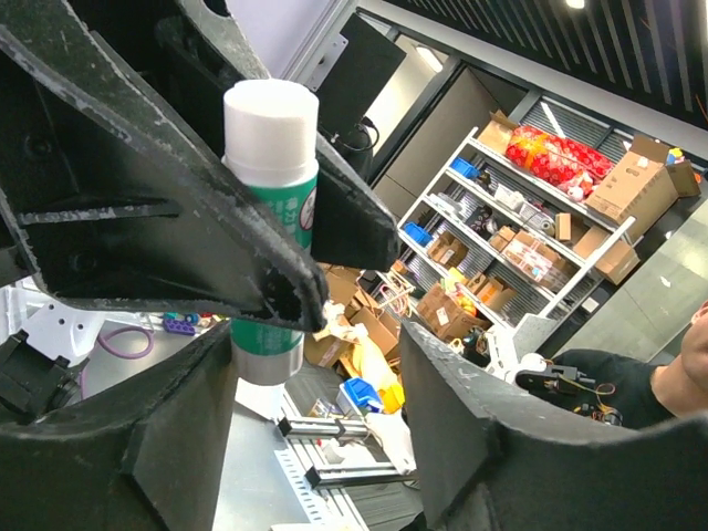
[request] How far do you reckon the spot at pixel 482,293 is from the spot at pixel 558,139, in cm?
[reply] roughly 133.3 cm
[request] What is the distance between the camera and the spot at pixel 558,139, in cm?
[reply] Somewhere near 381.1 cm.
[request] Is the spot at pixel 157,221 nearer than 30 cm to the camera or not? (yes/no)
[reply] yes
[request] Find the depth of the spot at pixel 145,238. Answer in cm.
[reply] That's 10.8 cm.
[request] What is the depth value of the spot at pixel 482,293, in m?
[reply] 3.930 m from the camera.
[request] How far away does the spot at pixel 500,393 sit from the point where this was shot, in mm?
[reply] That's 89 mm.
